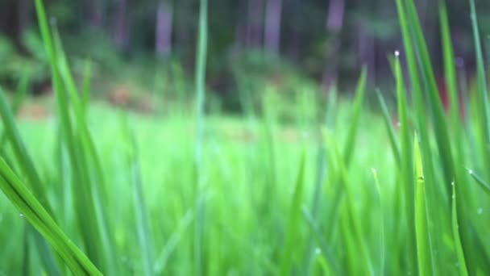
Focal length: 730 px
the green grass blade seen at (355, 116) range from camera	103.9 cm
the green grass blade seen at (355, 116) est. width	1.1 cm
